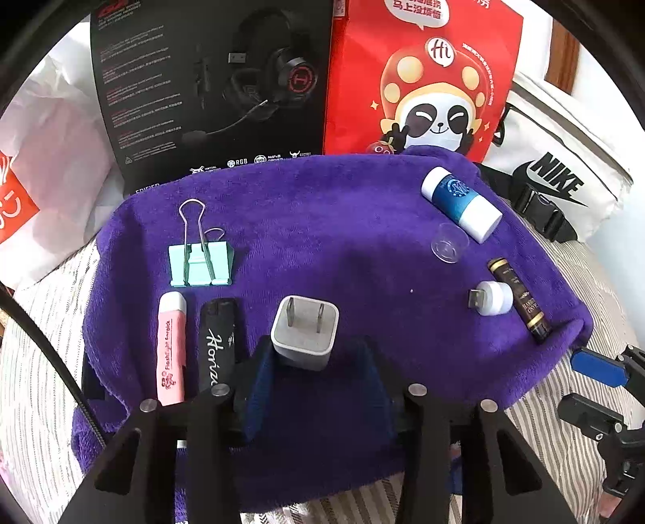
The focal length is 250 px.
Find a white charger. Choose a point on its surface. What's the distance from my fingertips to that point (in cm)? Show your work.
Where the fingertips would meet: pixel (318, 344), depth ≈ 13.1 cm
White charger: pixel (305, 324), depth ≈ 10.7 cm
Forward = object depth - fingertip depth = 10.7 - 13.1 = -2.4 cm
Right of the fingertips ≈ -0.5 cm
Down from the fingertips ≈ -1.5 cm
Total distance = sqrt(forward^2 + right^2 + down^2) = sqrt((-2.4)^2 + (-0.5)^2 + (-1.5)^2) = 2.9 cm
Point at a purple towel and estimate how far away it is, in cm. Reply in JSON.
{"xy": [339, 230], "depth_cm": 18.2}
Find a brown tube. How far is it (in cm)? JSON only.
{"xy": [500, 268], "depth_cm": 16.0}
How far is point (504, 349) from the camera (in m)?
0.129
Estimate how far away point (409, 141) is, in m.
0.213
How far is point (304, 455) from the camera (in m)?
0.095
